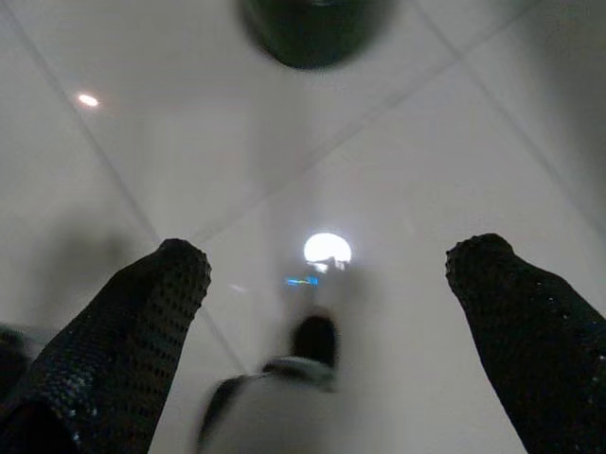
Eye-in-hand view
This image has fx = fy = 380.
distance camera pixel (x=415, y=80)
=> approx. 60.1cm
Determine whether pixel (x=490, y=111) or pixel (x=292, y=376) is closer to the camera.
=> pixel (x=292, y=376)
Roughly how far is pixel (x=293, y=258) from pixel (x=324, y=310) in the actual scene?
=> approx. 9.1cm
What's the camera's distance to pixel (x=293, y=258)?
=> approx. 58.4cm
